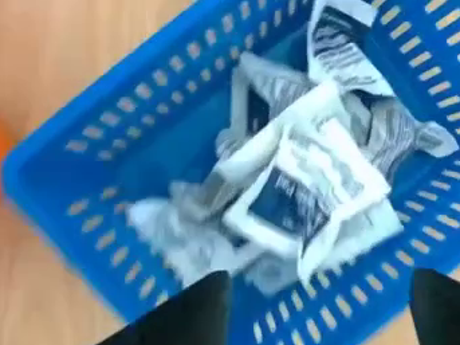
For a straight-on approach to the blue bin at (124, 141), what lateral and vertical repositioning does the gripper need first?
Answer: Centering the claw on the blue bin at (124, 141) means moving it 2.7 inches left and 0.9 inches up.
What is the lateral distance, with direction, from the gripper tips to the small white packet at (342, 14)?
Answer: The TCP must translate sideways to align with the small white packet at (342, 14), by 0.6 inches right.
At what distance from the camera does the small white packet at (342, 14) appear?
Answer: In this image, the depth of the small white packet at (342, 14) is roughly 6.4 inches.
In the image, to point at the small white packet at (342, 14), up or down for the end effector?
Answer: In the camera picture, the vertical way to aim at the small white packet at (342, 14) is up.
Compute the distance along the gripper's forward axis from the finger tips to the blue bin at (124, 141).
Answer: Along the gripper's pointing direction, the blue bin at (124, 141) lies ahead of the fingertips by 2.5 inches.
